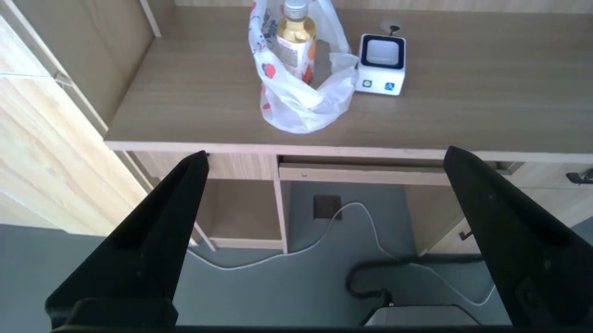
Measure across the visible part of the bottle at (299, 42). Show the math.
Physical span ≈ 6.6 cm
Edge pixels: (278, 42), (315, 42)
Span in pixels = 315 − 278 = 37 px
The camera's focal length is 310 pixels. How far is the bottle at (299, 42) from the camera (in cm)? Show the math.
Depth = focal length × physical span / span in pixels = 310 × 6.6 / 37 = 55.3 cm
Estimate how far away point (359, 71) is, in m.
0.600
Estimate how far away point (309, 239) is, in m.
1.197
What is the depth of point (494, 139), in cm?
56.8
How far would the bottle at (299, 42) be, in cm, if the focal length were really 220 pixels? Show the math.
Depth = focal length × physical span / span in pixels = 220 × 6.6 / 37 = 39.2 cm
